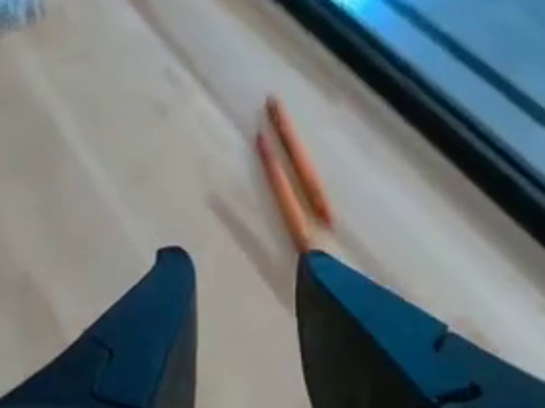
<question>How far back from the spot at pixel (x=30, y=284) is the spot at pixel (x=226, y=167) along the optical axis?
a) 11 cm
b) 7 cm</question>
<answer>b</answer>
<question>Which one is farther, camera-wise: the spot at pixel (x=468, y=214) or the spot at pixel (x=442, y=54)?
a) the spot at pixel (x=442, y=54)
b) the spot at pixel (x=468, y=214)</question>
<answer>a</answer>
<question>Which one is deeper in the image, the spot at pixel (x=86, y=351) or the spot at pixel (x=413, y=139)?
a) the spot at pixel (x=413, y=139)
b) the spot at pixel (x=86, y=351)</question>
<answer>a</answer>
<question>Say the depth of the spot at pixel (x=514, y=28).
a) 224 cm
b) 351 cm</question>
<answer>a</answer>
